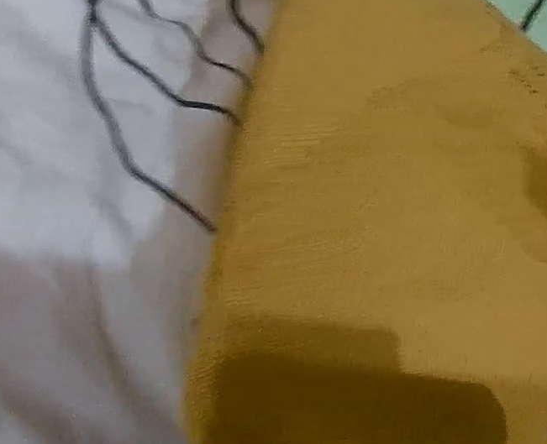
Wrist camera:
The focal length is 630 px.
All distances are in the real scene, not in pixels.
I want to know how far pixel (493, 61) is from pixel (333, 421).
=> 133 millimetres.
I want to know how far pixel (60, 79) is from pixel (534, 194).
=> 143 millimetres.
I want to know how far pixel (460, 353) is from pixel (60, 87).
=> 124 millimetres.
